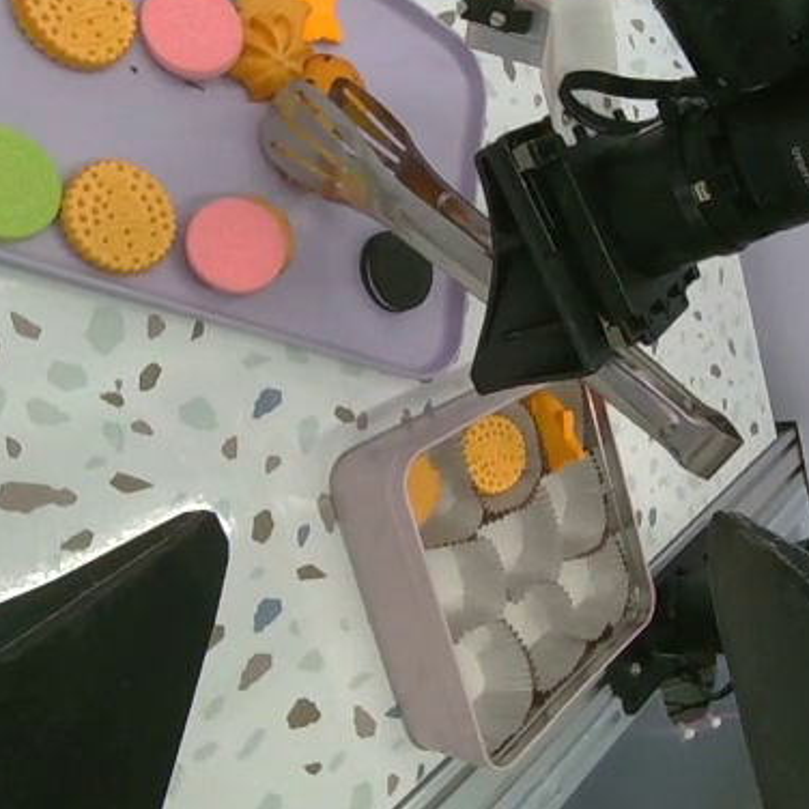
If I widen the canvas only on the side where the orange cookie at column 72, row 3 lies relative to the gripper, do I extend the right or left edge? left
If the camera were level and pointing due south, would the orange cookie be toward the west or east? east
